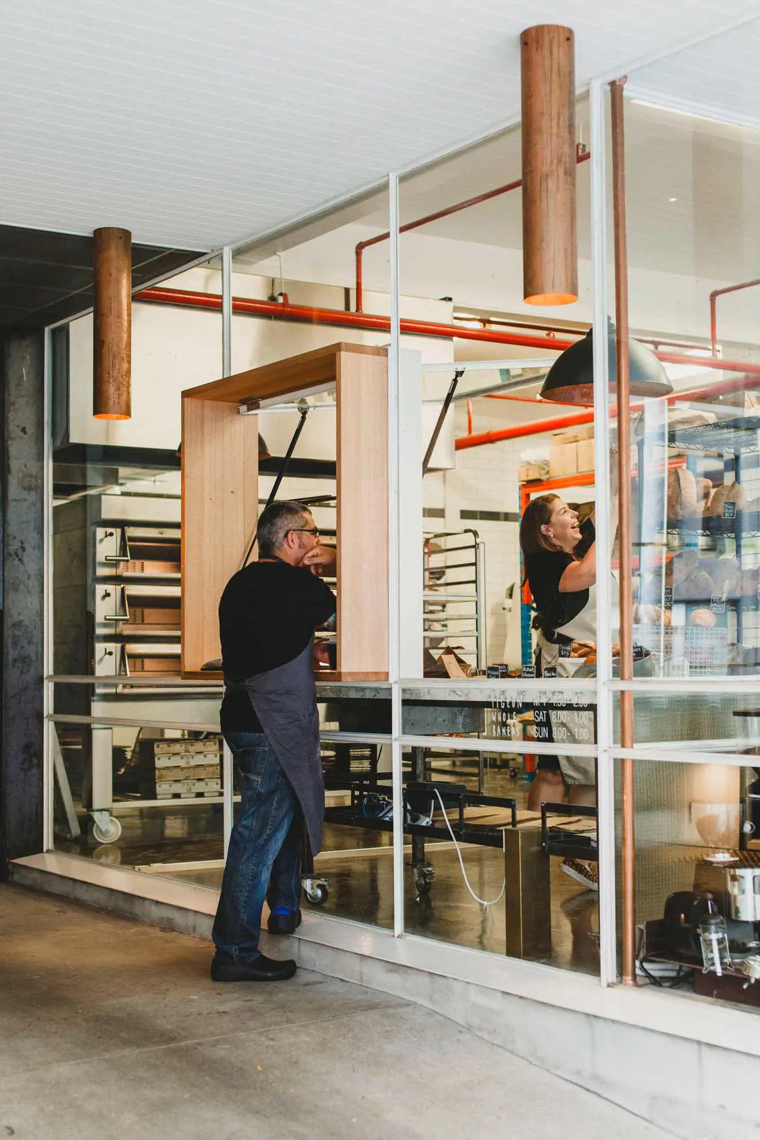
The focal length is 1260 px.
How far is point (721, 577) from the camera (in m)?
3.818
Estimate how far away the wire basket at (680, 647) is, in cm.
374.2
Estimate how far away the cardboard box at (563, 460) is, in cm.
1016.4
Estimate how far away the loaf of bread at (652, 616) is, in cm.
382.0
